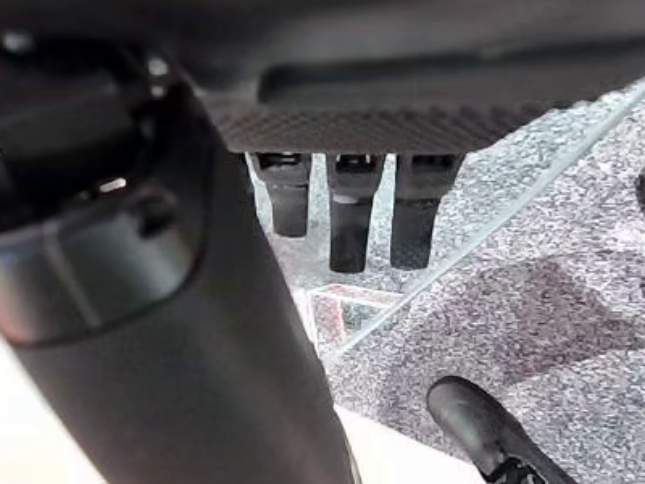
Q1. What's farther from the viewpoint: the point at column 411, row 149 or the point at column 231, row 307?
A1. The point at column 411, row 149.

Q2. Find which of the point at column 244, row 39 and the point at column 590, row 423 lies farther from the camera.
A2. The point at column 590, row 423.

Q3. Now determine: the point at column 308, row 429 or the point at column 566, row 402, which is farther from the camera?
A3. The point at column 566, row 402.

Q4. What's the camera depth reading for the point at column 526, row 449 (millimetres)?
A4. Approximately 536 mm.

